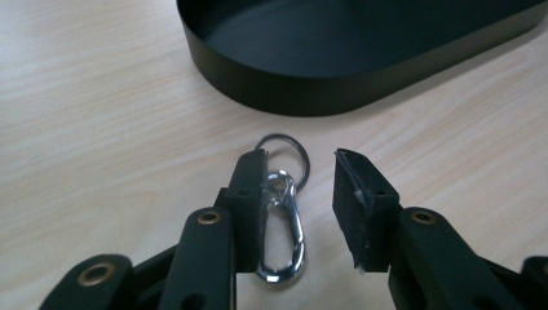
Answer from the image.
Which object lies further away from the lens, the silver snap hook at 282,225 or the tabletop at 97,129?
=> The tabletop.
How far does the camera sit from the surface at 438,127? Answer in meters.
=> ~0.156 meters.
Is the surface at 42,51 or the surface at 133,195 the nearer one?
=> The surface at 133,195.
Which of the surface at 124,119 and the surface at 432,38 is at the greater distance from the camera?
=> The surface at 432,38.
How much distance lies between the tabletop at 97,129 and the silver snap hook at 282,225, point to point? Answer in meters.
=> ~0.112 meters.
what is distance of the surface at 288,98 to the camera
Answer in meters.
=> ~0.144 meters.
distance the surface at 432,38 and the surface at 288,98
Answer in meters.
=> ~0.124 meters.
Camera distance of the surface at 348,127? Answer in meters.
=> ~0.154 meters.
